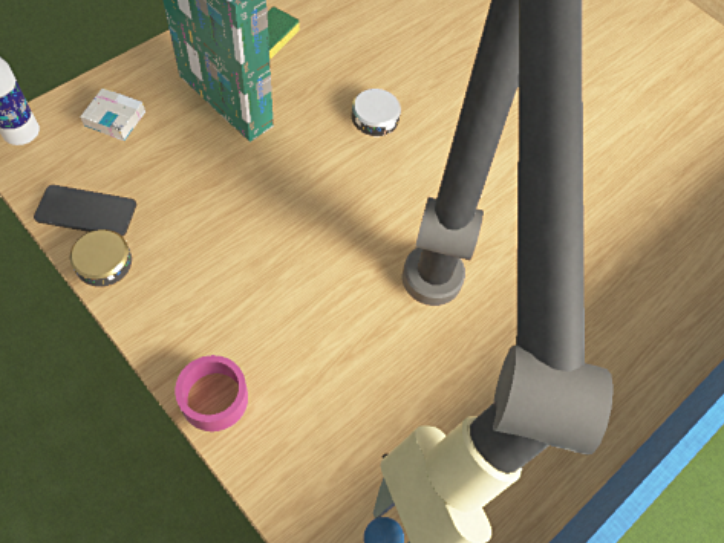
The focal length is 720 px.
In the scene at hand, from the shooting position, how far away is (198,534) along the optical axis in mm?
1560

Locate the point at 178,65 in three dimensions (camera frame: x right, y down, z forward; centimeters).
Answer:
(-32.2, -36.2, 126.7)

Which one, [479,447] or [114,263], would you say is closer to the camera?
[479,447]

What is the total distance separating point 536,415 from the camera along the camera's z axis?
568 millimetres

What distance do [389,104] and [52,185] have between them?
572 millimetres

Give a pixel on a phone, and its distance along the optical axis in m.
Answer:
(84, 210), 1.144 m

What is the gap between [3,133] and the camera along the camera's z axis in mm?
1182

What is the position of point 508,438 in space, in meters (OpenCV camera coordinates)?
(0.121, 0.137, 0.596)

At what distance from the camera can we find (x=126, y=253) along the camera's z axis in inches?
42.75

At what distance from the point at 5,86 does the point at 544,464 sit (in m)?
0.972

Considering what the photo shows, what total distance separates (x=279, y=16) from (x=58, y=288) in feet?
3.007

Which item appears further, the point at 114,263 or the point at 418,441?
the point at 114,263

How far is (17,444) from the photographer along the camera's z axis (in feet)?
5.320

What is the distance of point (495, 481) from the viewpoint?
2.004 ft

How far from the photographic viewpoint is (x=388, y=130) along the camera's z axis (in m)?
1.253

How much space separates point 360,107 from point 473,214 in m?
0.385

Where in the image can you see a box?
(216,26)

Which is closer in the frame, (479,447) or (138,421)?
(479,447)

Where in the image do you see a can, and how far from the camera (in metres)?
(101, 257), 1.078 metres

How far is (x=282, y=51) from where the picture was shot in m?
1.343
